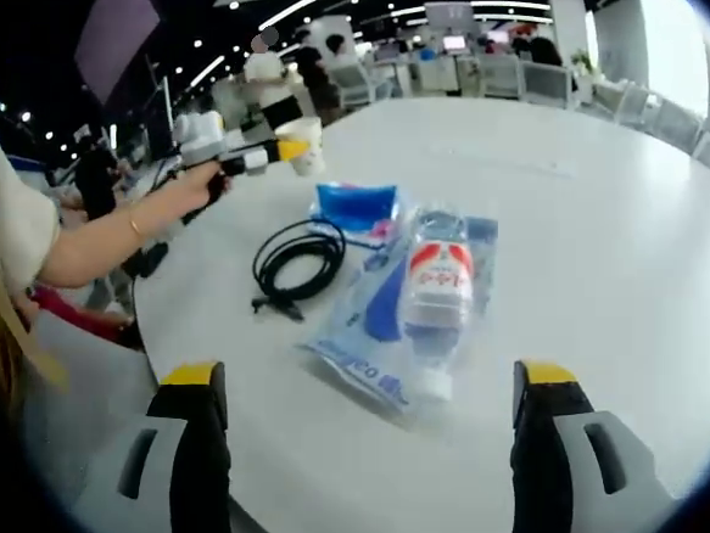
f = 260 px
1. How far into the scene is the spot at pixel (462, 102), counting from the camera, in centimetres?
72.1
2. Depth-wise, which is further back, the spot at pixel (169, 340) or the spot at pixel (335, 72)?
spot at pixel (335, 72)
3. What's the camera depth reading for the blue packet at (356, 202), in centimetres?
32.4
